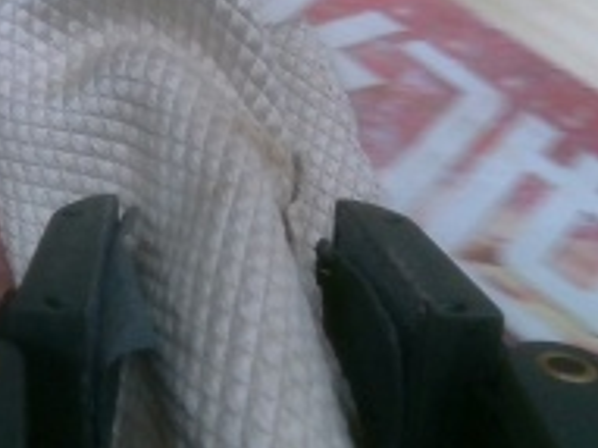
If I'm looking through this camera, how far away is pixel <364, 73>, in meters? 0.141 meters
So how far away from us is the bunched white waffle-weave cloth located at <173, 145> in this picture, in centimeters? 9.1 centimeters
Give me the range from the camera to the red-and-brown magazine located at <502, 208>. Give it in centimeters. 13.2 centimeters
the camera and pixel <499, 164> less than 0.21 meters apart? yes
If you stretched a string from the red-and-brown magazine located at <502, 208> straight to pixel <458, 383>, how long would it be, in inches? 2.6 inches
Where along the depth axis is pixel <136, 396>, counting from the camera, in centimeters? 8.2 centimeters
